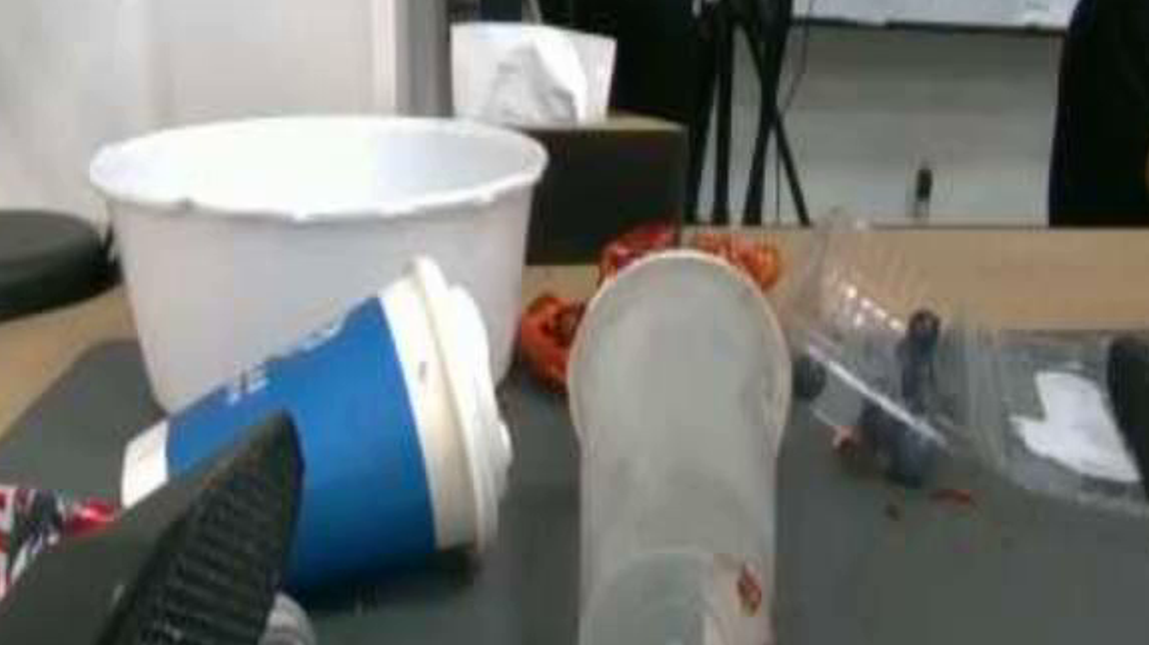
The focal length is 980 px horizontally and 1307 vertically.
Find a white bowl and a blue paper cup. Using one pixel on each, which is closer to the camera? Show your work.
White bowl: pixel (254, 226), depth: about 40.9 cm
Blue paper cup: pixel (388, 396), depth: about 33.2 cm
Depths: 33.2 < 40.9
Answer: blue paper cup
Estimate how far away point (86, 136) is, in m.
0.767
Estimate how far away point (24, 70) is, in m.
0.751
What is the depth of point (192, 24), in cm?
71.9
